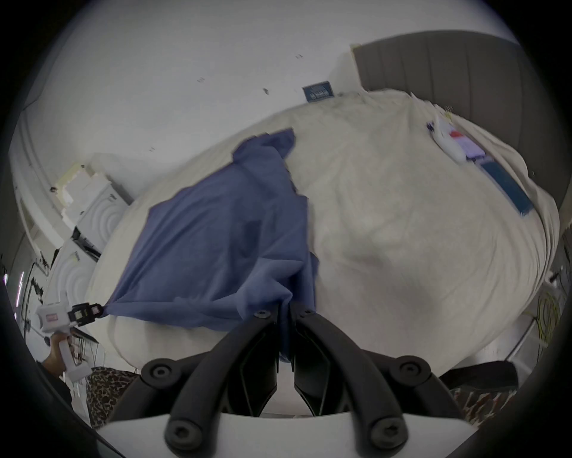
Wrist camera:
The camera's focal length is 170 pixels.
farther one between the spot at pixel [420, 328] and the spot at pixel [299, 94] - The spot at pixel [299, 94].
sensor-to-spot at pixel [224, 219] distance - 29.5 cm.
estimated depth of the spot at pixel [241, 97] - 83.6 cm.
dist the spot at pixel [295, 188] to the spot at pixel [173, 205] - 38.0 cm.
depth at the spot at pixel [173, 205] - 43.1 cm.
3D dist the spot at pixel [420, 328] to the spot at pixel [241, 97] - 124.7 cm.
